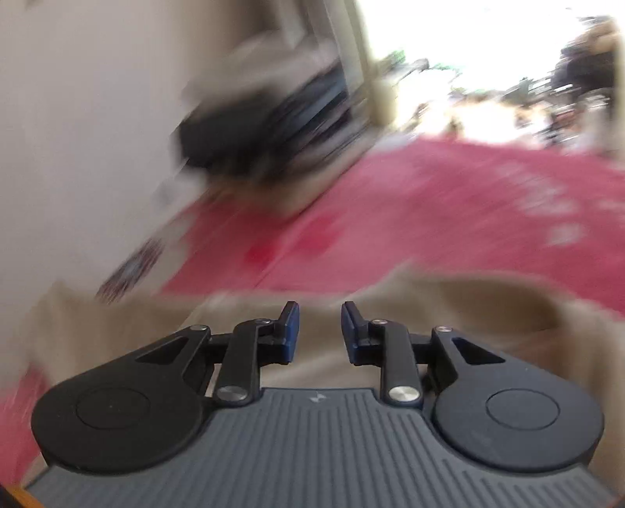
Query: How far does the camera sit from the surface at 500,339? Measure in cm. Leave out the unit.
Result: 15.9
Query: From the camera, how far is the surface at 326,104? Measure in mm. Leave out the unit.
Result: 382
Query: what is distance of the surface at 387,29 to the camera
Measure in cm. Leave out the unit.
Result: 154.4
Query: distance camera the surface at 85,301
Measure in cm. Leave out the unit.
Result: 33.6
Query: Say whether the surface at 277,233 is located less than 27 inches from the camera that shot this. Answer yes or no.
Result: Yes.
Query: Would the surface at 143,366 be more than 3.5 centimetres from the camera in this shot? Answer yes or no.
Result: Yes.
